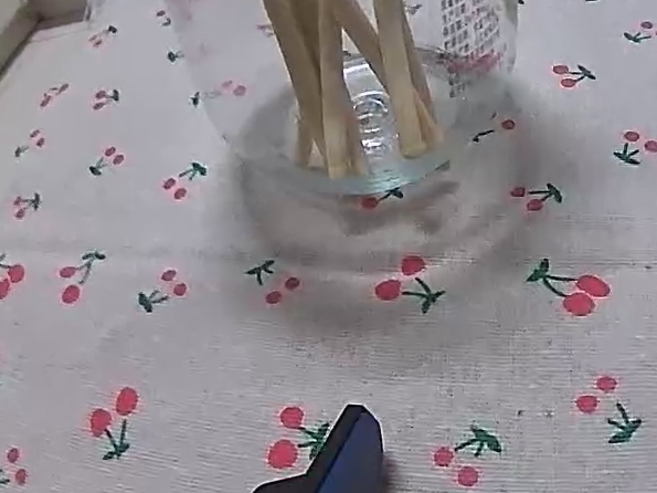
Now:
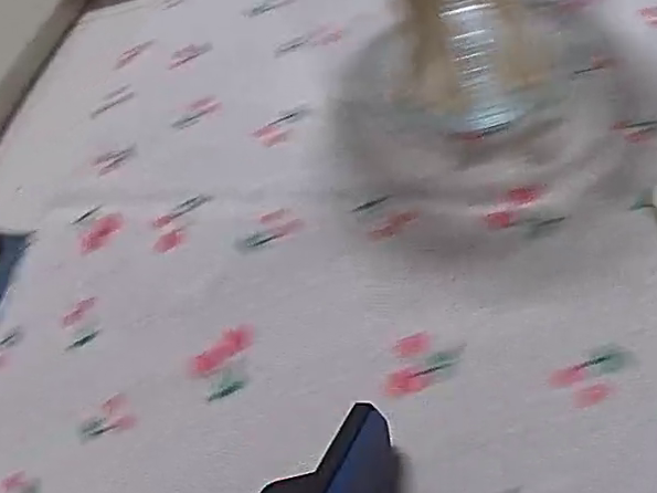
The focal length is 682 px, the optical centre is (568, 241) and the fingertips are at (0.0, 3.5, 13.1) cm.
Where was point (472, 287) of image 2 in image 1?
[355, 358]
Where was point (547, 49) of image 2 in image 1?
[445, 109]
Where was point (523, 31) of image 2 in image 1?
[422, 91]
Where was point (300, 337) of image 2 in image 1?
[191, 401]
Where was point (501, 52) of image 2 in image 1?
[400, 112]
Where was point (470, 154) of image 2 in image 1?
[364, 218]
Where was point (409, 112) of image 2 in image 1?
[306, 172]
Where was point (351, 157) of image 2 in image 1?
[248, 217]
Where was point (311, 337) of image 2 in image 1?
[201, 401]
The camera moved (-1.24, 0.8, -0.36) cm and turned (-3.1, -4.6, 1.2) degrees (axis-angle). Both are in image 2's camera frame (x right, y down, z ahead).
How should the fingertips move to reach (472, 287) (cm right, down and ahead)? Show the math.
Match in image 1: (355, 358)
Lens distortion: too large to triangulate
Estimated depth ≈ 14.5 cm
Right of the camera = (x − centre x) × depth ÷ focal length = (472 − 568) × 14.5 ÷ 682 = -2.0 cm
Down from the camera = (y − centre y) × depth ÷ focal length = (287 − 241) × 14.5 ÷ 682 = 1.0 cm
From the fingertips = (right, down, depth) − fingertips = (-2.0, 1.0, 14.5) − (0.0, 3.5, 13.1) = (-2.0, -2.5, 1.4) cm
Would the fingertips close on that exact spot? no
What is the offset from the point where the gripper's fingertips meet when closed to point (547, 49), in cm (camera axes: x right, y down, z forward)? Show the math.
Match in image 1: (445, 109)
Lens distortion: small
Without the rotation = (445, 109) rotated by (3.1, 4.6, -1.2) degrees = (497, 74)
Shift in x = 497 − 547 = -50 px
Pixels from centre = 497 − 568 = -71 px
Depth = (focal length × move right − pixels from centre × move ahead) ÷ shift = (682 × (-1.24) − (-71) × (-0.36)) ÷ (-50) = (-845.68 − 25.56) ÷ (-50) = -871.24 ÷ (-50) = 17.4 cm
Right of the camera = (x − centre x) × depth ÷ focal length = (547 − 568) × 17.4 ÷ 682 = -0.5 cm
Down from the camera = (y − centre y) × depth ÷ focal length = (49 − 241) × 17.4 ÷ 682 = -4.9 cm
From the fingertips = (right, down, depth) − fingertips = (-0.5, -4.9, 17.4) − (0.0, 3.5, 13.1) = (-0.5, -8.4, 4.3) cm
Would the fingertips close on that exact spot? no
